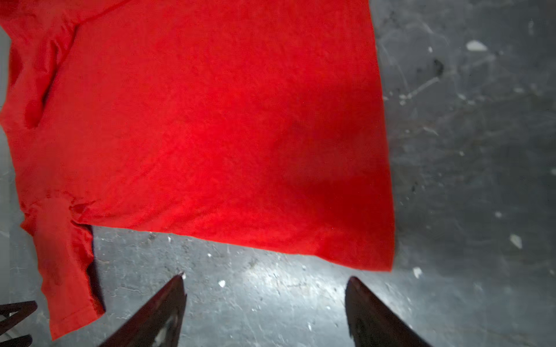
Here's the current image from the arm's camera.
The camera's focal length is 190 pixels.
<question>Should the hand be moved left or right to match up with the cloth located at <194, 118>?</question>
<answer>left</answer>
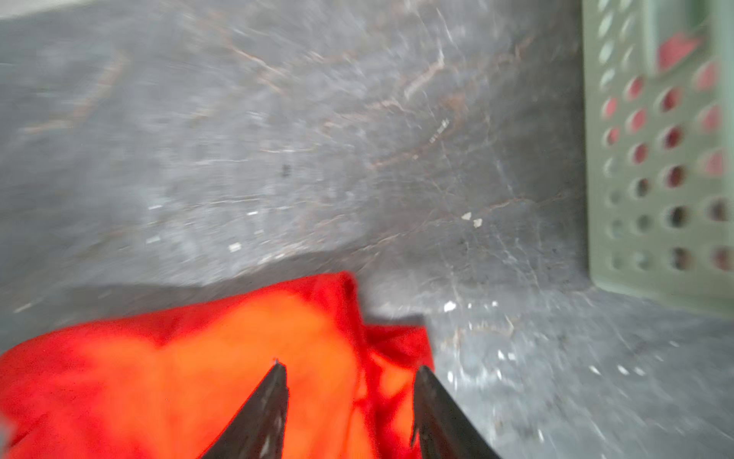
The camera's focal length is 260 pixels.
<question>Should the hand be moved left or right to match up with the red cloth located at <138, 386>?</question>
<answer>left</answer>
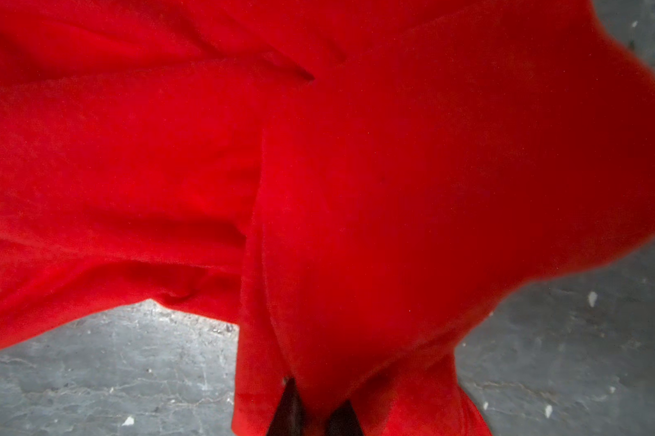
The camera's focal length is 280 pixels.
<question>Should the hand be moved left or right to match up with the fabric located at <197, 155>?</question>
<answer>left</answer>
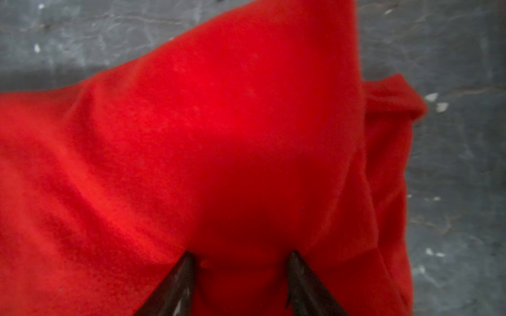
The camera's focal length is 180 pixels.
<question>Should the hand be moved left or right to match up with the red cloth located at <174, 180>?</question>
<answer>left</answer>
